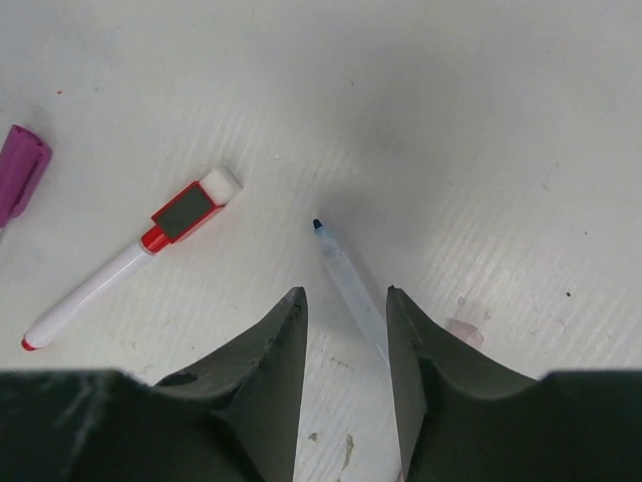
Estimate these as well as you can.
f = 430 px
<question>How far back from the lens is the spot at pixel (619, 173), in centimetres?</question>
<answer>15.3 cm</answer>
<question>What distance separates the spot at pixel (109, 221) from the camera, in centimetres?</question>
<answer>18.3 cm</answer>
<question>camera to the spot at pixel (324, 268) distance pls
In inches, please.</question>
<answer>6.9 in</answer>
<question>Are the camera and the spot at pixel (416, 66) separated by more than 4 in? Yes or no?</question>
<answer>Yes</answer>
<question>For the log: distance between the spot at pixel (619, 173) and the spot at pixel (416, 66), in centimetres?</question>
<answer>8.6 cm</answer>
